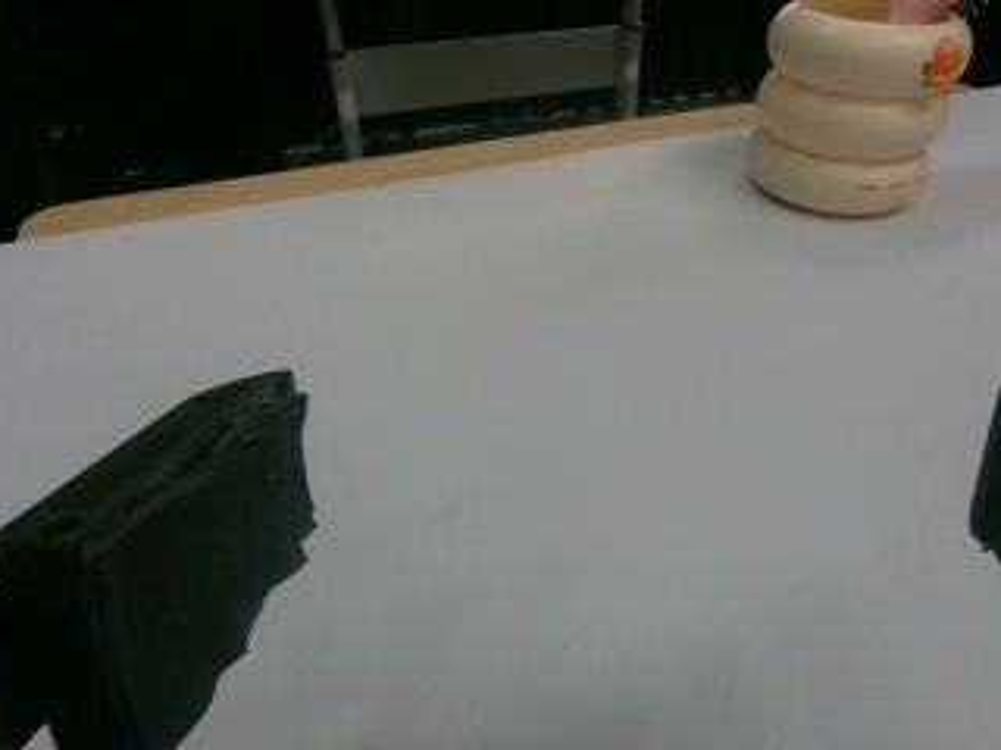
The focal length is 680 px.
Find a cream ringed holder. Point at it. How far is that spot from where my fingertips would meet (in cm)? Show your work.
Where the fingertips would meet: pixel (633, 420), depth ~ 11.4 cm
Cream ringed holder: pixel (855, 110), depth ~ 34.6 cm
Forward = object depth - fingertip depth = 34.6 - 11.4 = 23.2 cm
Right of the fingertips ~ 13.4 cm
Down from the fingertips ~ -14.3 cm
Straight-line distance = sqrt(forward**2 + right**2 + down**2) = sqrt(23.2**2 + 13.4**2 + (-14.3)**2) = 30.4 cm
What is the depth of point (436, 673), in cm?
17.4
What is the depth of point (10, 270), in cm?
32.4
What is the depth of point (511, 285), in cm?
32.0
